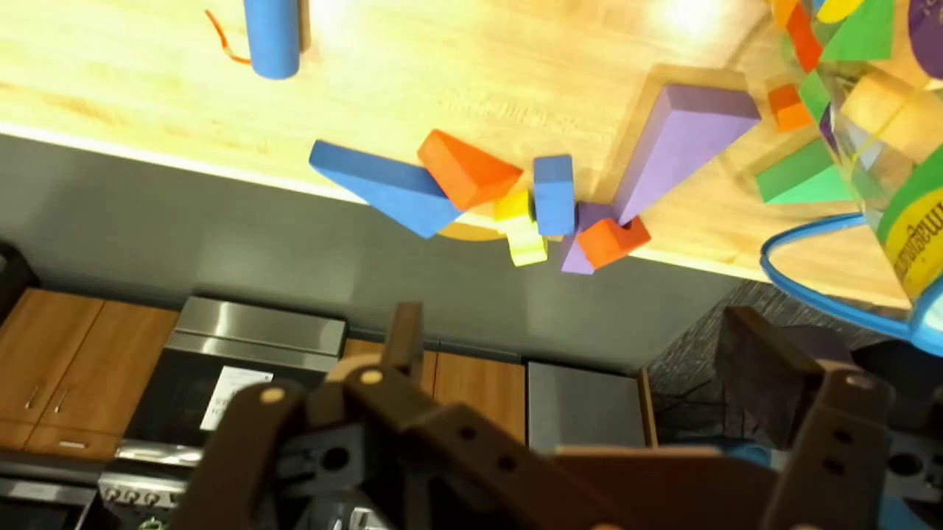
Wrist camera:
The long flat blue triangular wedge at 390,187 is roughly 5.1 centimeters across.
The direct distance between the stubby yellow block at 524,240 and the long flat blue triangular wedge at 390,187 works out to 14.9 centimeters.
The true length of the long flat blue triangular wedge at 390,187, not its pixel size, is 14.6 centimeters.
